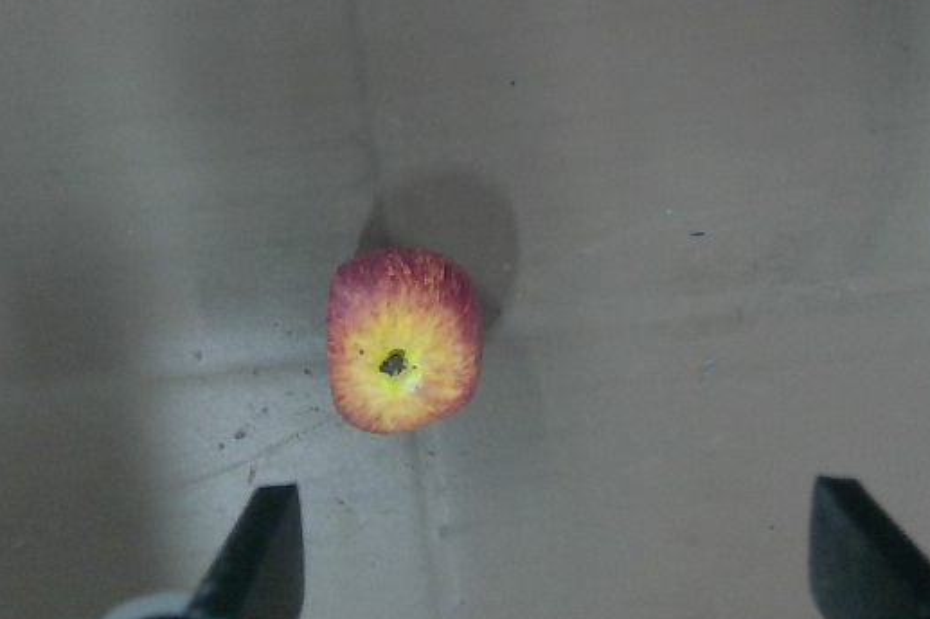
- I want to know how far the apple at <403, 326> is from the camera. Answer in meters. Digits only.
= 0.302
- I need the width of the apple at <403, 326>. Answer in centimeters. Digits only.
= 5.6
